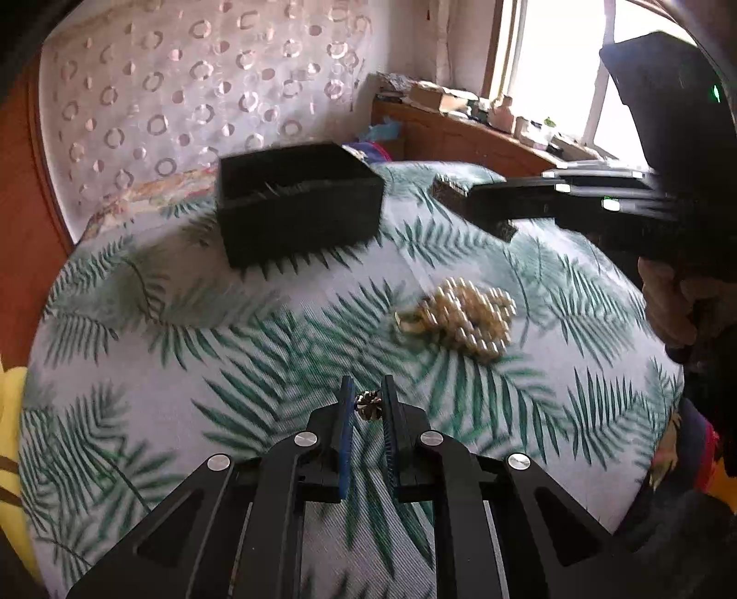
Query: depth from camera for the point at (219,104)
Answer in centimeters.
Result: 127.3
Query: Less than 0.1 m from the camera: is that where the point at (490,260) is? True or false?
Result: false
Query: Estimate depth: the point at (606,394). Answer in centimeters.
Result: 15.4
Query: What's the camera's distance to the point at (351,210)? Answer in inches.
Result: 8.1
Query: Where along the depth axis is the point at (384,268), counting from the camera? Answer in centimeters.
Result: 21.6
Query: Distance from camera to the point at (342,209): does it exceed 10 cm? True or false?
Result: true
